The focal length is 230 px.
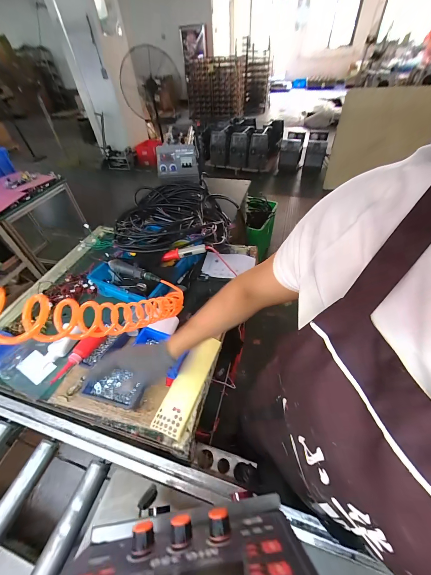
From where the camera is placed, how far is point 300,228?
0.932ft

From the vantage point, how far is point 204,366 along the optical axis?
0.636m

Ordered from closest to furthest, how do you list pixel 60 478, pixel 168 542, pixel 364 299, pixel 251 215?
pixel 364 299 → pixel 168 542 → pixel 60 478 → pixel 251 215

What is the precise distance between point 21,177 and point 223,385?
6.556 ft

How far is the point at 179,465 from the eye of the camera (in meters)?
0.514

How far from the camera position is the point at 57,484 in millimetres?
1006

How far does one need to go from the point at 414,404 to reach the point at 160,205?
3.777 ft

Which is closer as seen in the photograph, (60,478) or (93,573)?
(93,573)

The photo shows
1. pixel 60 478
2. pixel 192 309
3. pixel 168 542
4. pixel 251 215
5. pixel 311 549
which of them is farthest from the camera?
pixel 251 215

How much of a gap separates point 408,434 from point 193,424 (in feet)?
1.613

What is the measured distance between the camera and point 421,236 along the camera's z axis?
173 mm

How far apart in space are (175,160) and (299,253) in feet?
3.347

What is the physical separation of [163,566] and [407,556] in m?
0.199

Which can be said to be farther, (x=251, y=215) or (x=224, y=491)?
(x=251, y=215)

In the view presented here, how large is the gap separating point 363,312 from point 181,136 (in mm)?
1340

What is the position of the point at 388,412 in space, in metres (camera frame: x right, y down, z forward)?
(0.128, 0.092, 0.171)

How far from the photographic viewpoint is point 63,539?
0.449 meters

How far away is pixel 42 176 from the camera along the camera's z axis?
1.781 m

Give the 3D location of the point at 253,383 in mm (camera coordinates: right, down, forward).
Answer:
(227, 572, 1373)

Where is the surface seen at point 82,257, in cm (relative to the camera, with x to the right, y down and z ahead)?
(-58.2, -13.4, 101.2)

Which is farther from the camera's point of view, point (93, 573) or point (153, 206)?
point (153, 206)

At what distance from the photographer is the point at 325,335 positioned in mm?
214

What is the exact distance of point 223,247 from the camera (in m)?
1.003
